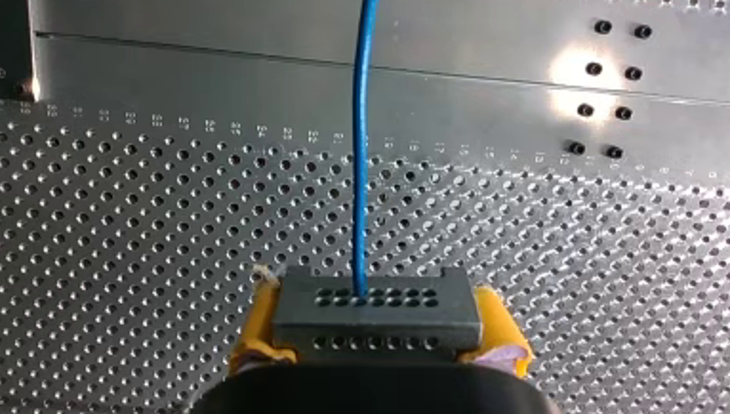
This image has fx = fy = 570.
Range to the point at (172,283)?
49 centimeters
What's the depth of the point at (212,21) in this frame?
42 centimeters
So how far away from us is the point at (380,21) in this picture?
42 centimeters
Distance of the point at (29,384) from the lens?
51 centimeters
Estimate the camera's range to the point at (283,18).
42 centimeters
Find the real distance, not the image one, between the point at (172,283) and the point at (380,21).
27 centimeters
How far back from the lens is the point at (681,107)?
44 centimeters
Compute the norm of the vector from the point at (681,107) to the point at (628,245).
12 centimeters
